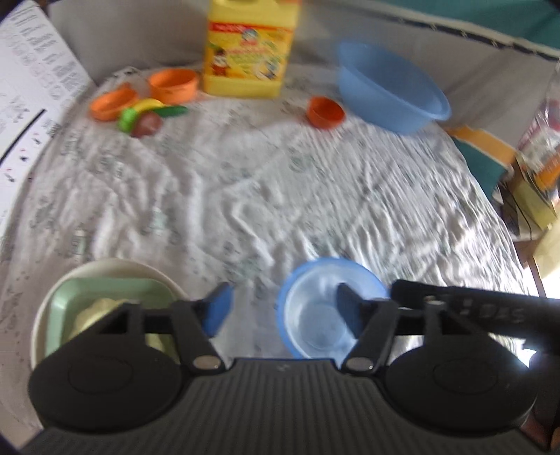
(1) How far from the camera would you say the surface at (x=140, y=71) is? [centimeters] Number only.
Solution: 45.2
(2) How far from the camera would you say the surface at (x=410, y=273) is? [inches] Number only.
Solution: 11.3
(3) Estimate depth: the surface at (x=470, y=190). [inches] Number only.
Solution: 16.7
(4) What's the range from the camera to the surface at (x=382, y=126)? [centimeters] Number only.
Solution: 45.7
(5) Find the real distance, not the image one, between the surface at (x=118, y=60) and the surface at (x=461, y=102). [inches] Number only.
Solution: 35.7
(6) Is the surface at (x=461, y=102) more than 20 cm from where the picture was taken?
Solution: yep
